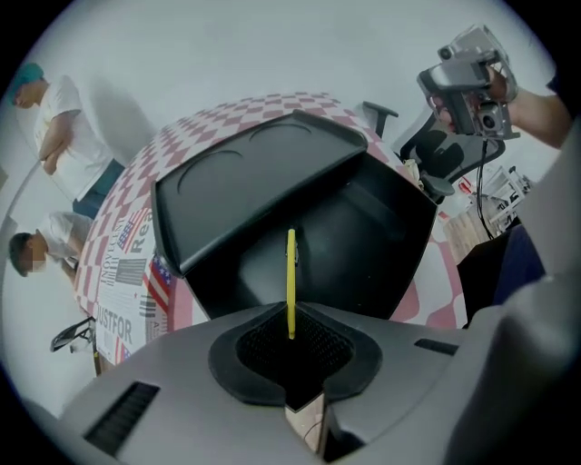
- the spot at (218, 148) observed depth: 15 cm.
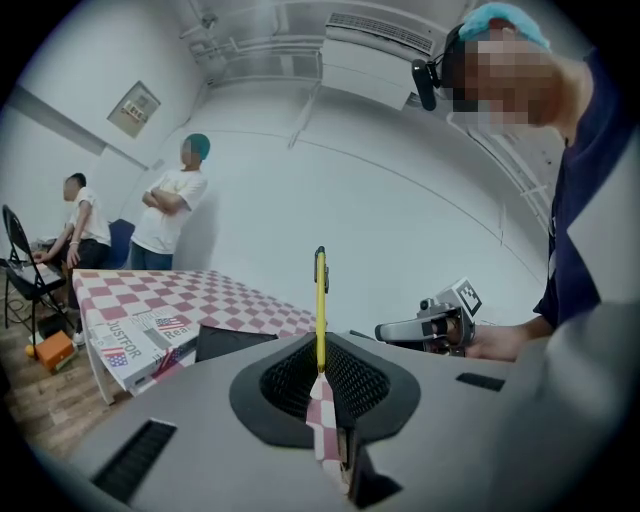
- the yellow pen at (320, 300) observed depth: 12 cm.
